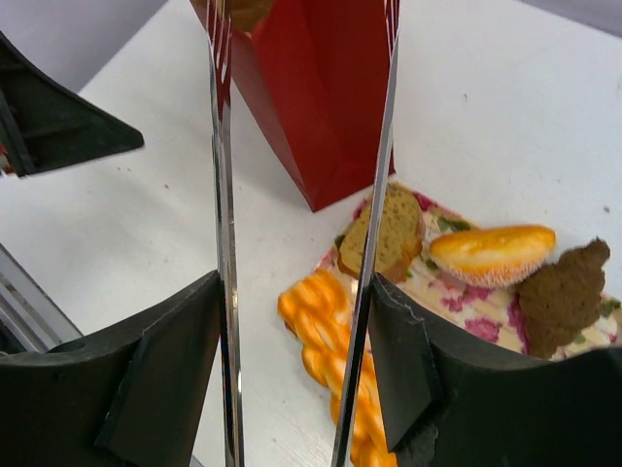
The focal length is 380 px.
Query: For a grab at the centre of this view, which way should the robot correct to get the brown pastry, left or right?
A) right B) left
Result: A
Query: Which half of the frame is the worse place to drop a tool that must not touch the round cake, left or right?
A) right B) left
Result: A
